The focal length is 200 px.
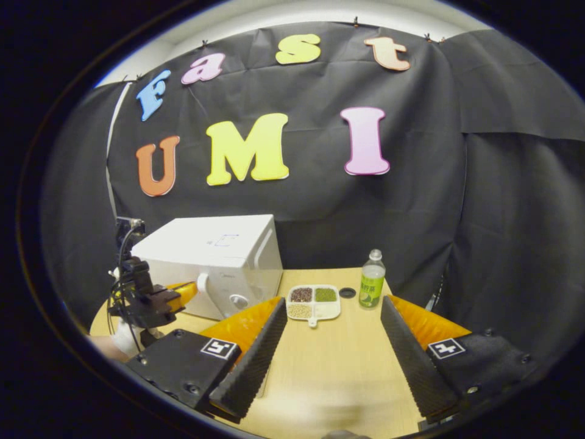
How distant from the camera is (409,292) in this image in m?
0.759

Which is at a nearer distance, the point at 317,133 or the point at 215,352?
the point at 215,352

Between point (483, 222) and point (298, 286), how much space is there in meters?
0.715

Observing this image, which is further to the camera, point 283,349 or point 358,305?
point 358,305

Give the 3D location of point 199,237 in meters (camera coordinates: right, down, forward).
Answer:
(-0.257, 0.053, 0.488)

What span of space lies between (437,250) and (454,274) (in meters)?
0.162

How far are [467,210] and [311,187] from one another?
0.636m

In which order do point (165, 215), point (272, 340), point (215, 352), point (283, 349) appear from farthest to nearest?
point (165, 215) > point (283, 349) > point (272, 340) > point (215, 352)

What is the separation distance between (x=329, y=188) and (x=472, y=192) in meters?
0.572

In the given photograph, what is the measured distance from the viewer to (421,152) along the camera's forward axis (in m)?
0.570

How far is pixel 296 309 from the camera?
0.496 meters

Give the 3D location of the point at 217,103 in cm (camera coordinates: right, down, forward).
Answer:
(-36.4, -57.2, 67.0)

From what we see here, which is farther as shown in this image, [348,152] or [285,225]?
[285,225]

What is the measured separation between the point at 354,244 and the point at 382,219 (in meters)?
0.159

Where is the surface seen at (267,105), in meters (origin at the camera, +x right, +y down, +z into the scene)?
(-0.124, -0.522, 0.659)

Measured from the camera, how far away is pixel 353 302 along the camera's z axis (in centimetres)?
50.6

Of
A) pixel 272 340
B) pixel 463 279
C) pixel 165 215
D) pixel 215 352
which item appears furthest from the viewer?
pixel 165 215

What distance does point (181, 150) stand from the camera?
0.730m

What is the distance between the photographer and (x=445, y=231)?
2.042 ft

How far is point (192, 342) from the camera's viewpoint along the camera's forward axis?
6.7cm

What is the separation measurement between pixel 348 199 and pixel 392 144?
297mm

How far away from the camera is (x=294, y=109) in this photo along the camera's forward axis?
64.9 cm

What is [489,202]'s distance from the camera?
40.0 cm
